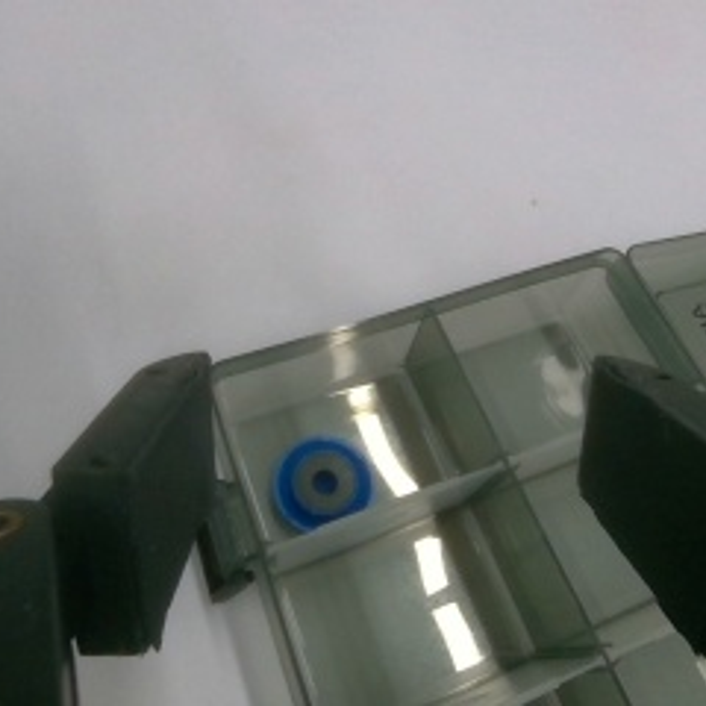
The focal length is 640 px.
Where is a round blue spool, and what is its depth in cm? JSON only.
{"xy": [322, 483], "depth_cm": 18.9}
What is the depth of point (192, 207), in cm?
23.7
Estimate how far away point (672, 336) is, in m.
0.185
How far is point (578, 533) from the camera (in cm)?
19.6
